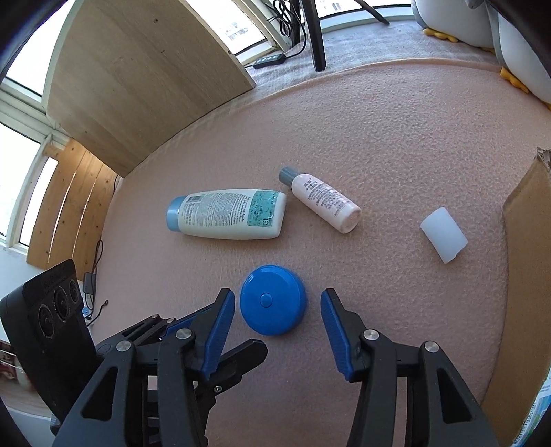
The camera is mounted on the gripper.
how far away is the surface at (150,223) from the camera in this shot
Report lengths in centimeters.
Around 30.8cm.

Is the gap between the camera and the surface at (275,318) smaller than 20cm? Return a boolean.
True

What's the range from the camera to the surface at (114,187)? Report lengths in centimeters.
Around 58.5cm.

What's the distance to the surface at (249,269) from the camera position? Report lengths in centimeters.
Around 17.3cm.

Estimate the camera's range to the surface at (111,155). Report lengths in centimeters.
Around 45.0cm.

